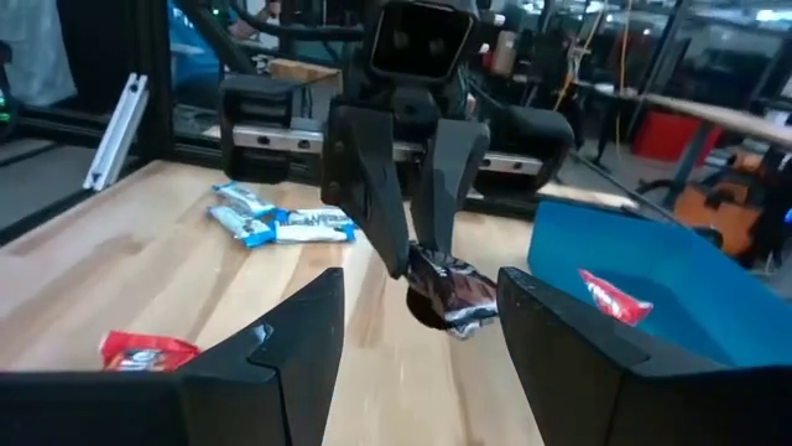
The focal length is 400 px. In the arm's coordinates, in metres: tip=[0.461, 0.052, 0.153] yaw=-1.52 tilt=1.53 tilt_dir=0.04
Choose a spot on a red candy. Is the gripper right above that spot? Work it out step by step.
Red candy: pixel (133, 352)
Going straight down, the gripper lands: below the picture
Offset right in the picture ≈ -0.144 m
Offset up in the picture ≈ 0.094 m
Picture right, in the arm's axes = (cos(yaw), sin(yaw)) = (cos(-1.52), sin(-1.52)) = (0.051, -0.999)
Picture up, in the arm's axes = (-sin(yaw), cos(yaw)) = (0.999, 0.051)
Move = offset right * picture right + offset up * picture up = -0.144 * (0.051, -0.999) + 0.094 * (0.999, 0.051) = (0.087, 0.149) m
Target = tip + move = (0.461, 0.052) + (0.087, 0.149) = (0.548, 0.201) m
Length of the move = sqrt(0.087^2 + 0.149^2) = 0.173 m
Lined up (within 0.02 m)? 0.173 >= 0.02, so no
